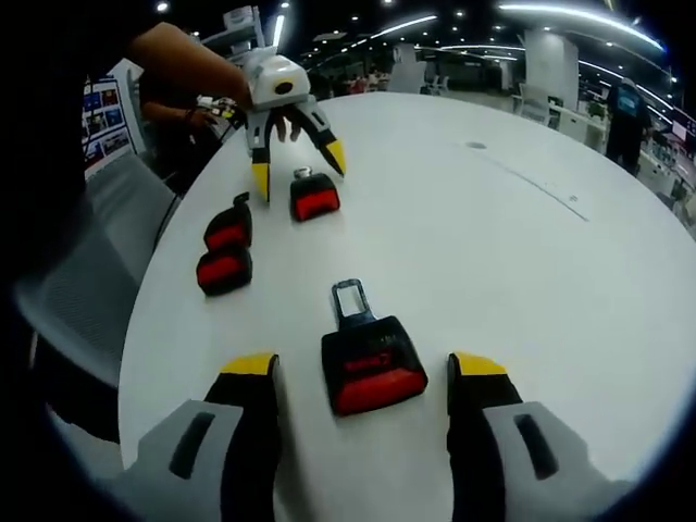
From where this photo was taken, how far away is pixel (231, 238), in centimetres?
The camera is 20.8 cm from pixel (231, 238).
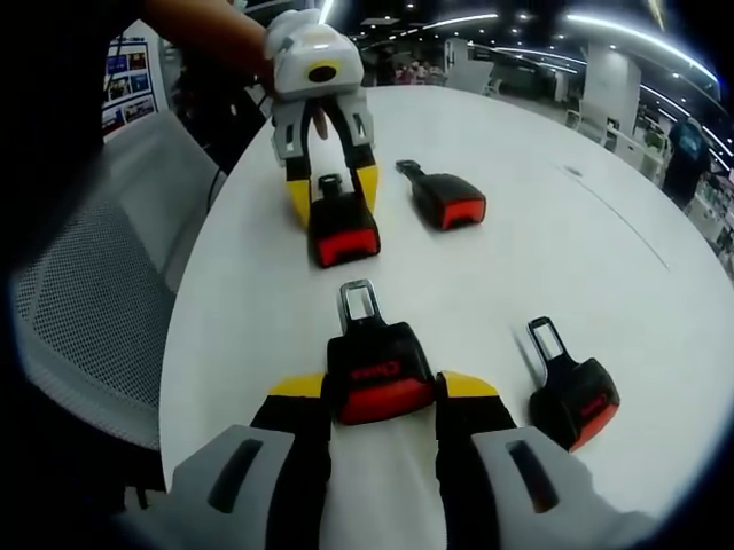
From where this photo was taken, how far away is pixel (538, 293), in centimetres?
The camera is 15.9 cm from pixel (538, 293).
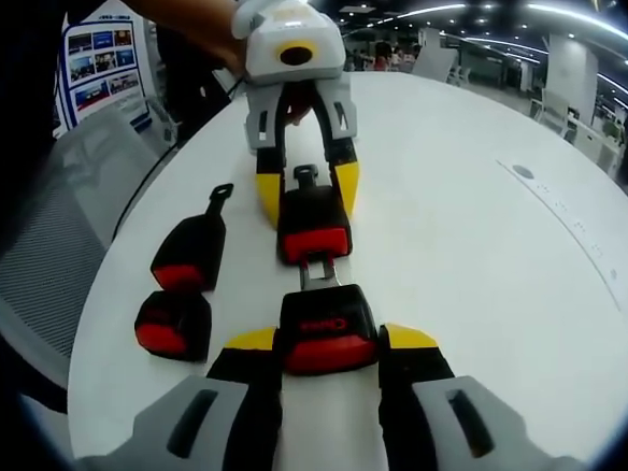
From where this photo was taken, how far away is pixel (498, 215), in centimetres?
The camera is 17.7 cm from pixel (498, 215).
